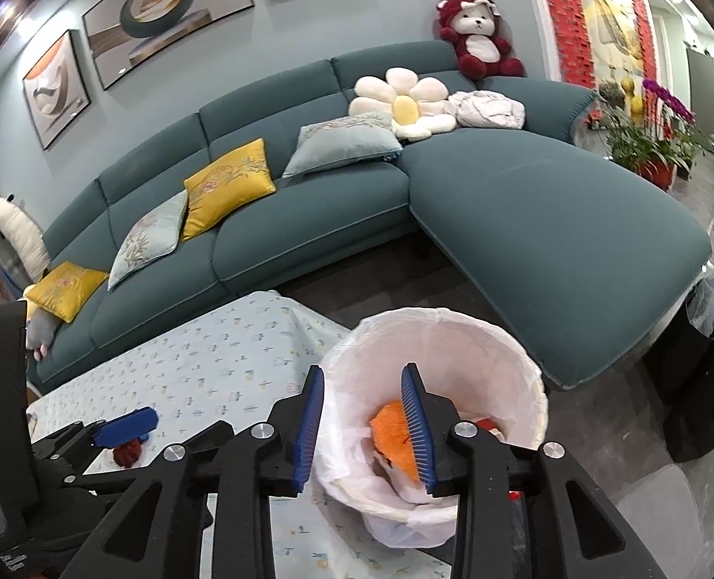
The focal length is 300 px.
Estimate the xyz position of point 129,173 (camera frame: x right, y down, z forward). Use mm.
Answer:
(-1214, -637, 1160)

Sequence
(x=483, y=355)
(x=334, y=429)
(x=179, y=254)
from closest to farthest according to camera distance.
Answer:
(x=334, y=429)
(x=483, y=355)
(x=179, y=254)

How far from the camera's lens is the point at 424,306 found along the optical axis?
1.002 meters

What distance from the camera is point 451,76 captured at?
1.238 m

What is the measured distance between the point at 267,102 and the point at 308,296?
3.204ft

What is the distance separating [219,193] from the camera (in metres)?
1.012

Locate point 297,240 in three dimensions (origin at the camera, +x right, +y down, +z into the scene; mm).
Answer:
(-185, -154, 910)

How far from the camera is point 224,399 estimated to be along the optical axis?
37.5 cm

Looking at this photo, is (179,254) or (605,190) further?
(179,254)

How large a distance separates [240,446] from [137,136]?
183.5cm

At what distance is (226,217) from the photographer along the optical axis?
105.2 cm

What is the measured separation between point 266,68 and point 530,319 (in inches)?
63.41

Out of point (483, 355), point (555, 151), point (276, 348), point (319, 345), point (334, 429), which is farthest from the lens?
point (555, 151)

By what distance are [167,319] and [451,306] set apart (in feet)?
3.278

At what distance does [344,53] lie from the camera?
4.033ft

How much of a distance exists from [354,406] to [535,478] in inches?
13.61

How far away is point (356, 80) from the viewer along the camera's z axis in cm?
122.5

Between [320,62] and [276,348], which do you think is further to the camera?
[320,62]

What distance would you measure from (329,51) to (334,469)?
1.740m

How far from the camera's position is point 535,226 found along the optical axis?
0.516m

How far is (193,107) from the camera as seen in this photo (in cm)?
118.5

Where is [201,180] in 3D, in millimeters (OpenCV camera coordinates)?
(-669, -475, 1104)
